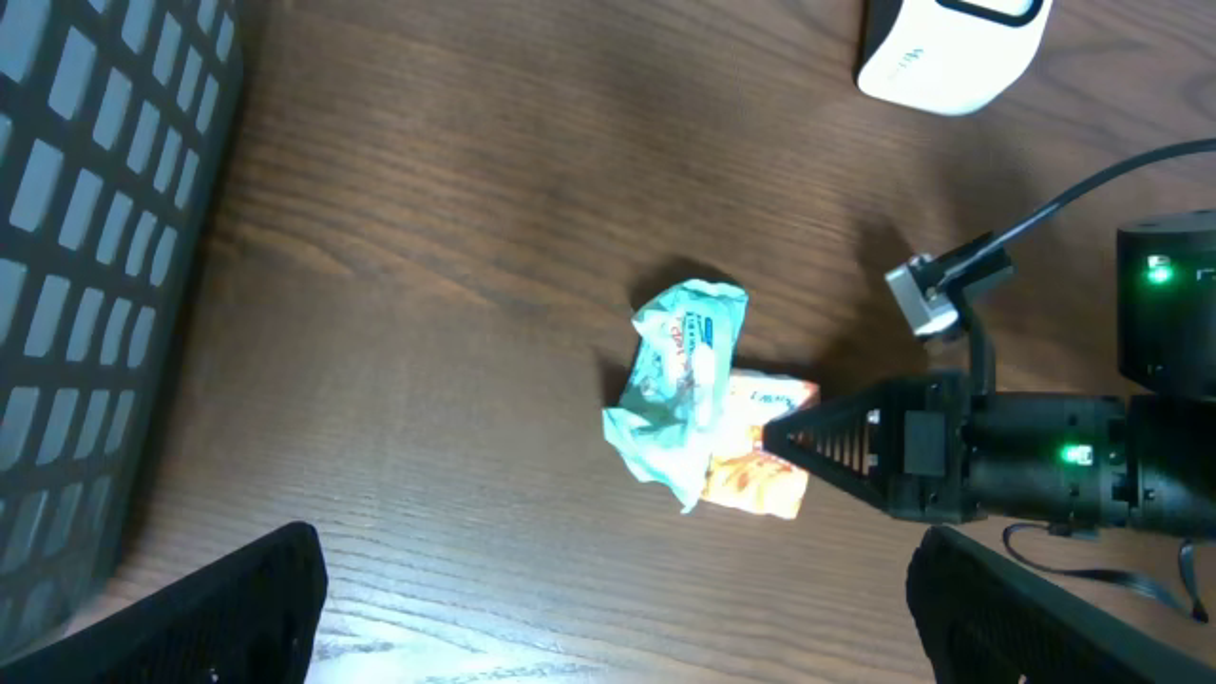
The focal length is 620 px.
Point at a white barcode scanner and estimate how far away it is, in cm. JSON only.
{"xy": [947, 48], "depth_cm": 35.5}
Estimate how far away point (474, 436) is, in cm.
33.5
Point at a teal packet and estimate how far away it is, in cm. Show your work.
Position in the image: (660, 424)
Opposite edges: (646, 481), (693, 279)
Span in the image = √((693 − 646)² + (481 − 279)²) = 207 px
Actual span ≈ 11.2 cm
Distance from the camera = focal length × actual span ÷ span in the image = 620 × 11.2 ÷ 207 = 33.5 cm
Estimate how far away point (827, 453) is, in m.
0.31
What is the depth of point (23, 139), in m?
0.17
